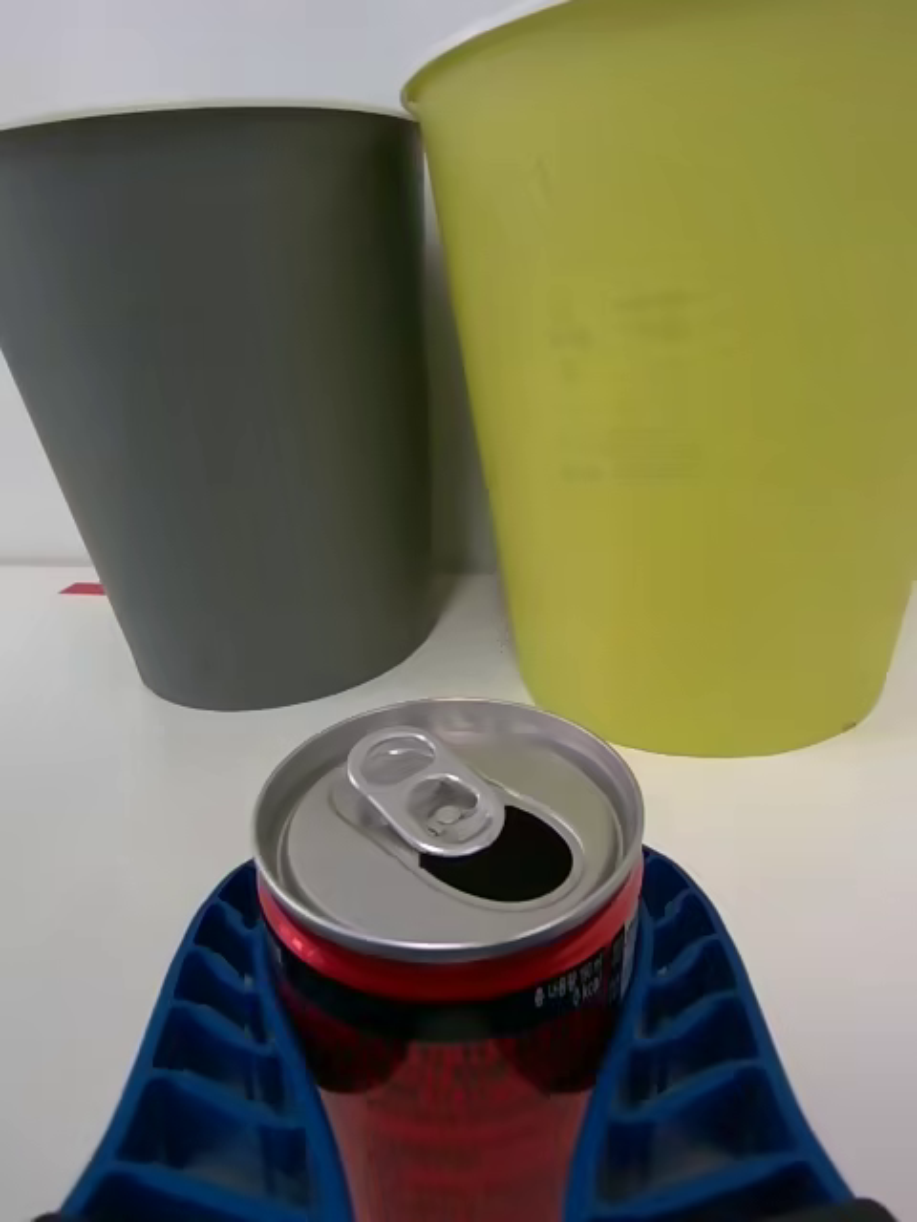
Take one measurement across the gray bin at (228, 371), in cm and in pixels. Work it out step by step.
Actual size ≈ 23.0 cm
Edge pixels: (207, 109), (221, 707)
Size in pixels = sqrt((221 - 207)^2 + (707 - 109)^2) = 598 px
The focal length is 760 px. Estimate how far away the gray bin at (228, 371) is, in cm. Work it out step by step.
Depth = focal length * actual size / size in pixels = 760 * 23.0 / 598 = 29.2 cm
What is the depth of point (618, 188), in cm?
19.3
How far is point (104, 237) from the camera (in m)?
0.244
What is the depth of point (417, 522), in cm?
36.3
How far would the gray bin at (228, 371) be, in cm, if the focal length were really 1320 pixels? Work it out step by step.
Depth = focal length * actual size / size in pixels = 1320 * 23.0 / 598 = 50.8 cm
